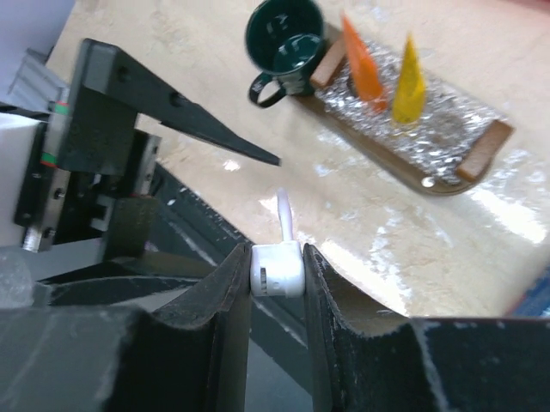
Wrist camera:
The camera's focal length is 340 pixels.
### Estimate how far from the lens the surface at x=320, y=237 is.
45.9 cm.

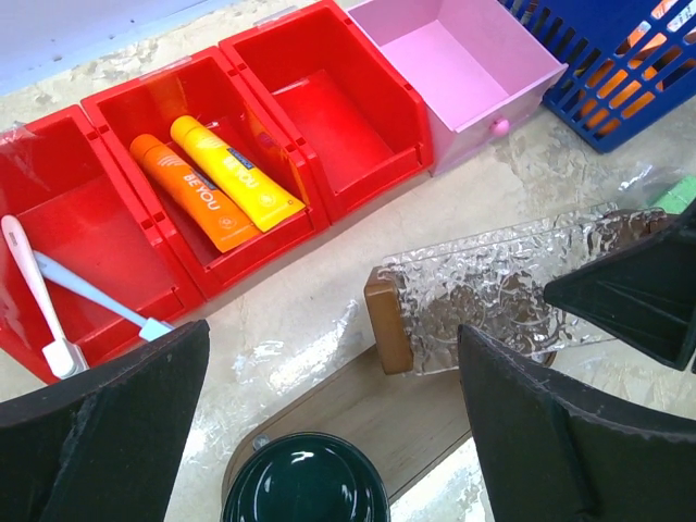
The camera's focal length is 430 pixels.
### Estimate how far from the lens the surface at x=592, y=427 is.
6.6 cm.

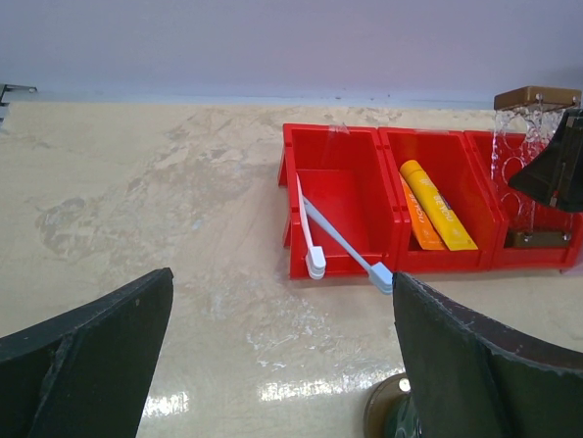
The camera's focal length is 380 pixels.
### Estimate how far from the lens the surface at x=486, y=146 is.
49.8 cm.

